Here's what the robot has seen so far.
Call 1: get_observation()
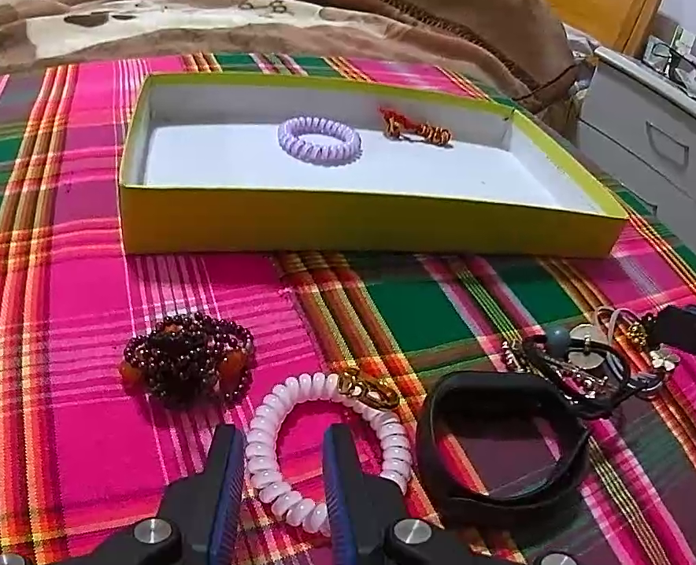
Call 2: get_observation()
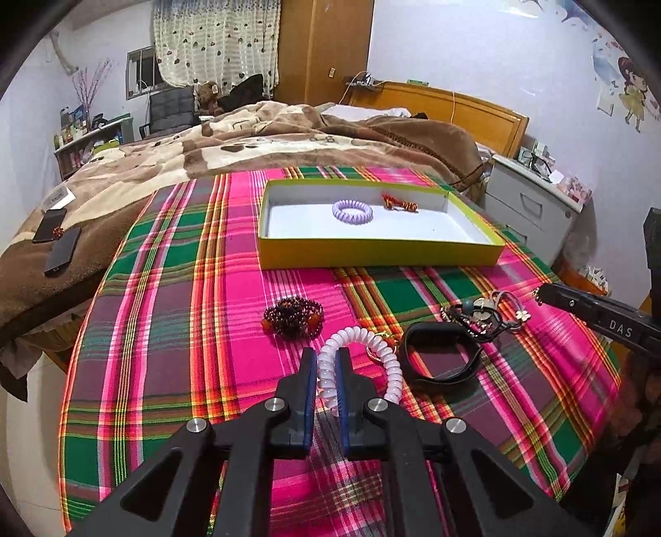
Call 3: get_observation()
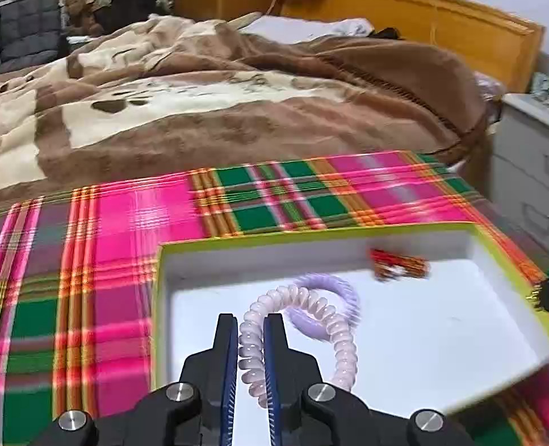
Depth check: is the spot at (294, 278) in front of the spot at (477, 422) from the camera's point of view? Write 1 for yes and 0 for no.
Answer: 0
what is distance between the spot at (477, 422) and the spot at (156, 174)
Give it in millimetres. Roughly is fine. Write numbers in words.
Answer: Four hundred eighty-eight millimetres
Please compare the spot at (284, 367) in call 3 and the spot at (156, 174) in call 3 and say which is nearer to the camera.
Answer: The spot at (284, 367) in call 3
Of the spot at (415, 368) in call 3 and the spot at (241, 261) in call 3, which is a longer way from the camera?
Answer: The spot at (241, 261) in call 3
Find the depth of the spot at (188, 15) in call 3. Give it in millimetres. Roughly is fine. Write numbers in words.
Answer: One thousand nine hundred eighty-four millimetres
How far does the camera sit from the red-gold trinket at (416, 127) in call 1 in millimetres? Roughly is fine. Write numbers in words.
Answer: Three hundred forty millimetres
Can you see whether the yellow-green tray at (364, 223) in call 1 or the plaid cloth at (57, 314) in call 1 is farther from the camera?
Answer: The yellow-green tray
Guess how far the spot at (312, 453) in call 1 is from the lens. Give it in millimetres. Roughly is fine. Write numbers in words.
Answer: One hundred forty-four millimetres
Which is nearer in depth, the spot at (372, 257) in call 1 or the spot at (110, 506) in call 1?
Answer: The spot at (110, 506) in call 1
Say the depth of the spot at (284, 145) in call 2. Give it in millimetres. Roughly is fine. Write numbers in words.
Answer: Seven hundred sixty-seven millimetres
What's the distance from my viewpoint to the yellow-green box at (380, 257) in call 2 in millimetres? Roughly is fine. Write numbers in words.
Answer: Two hundred thirty-seven millimetres
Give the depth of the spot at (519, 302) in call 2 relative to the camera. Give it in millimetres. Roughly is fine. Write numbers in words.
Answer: Two hundred twenty-five millimetres
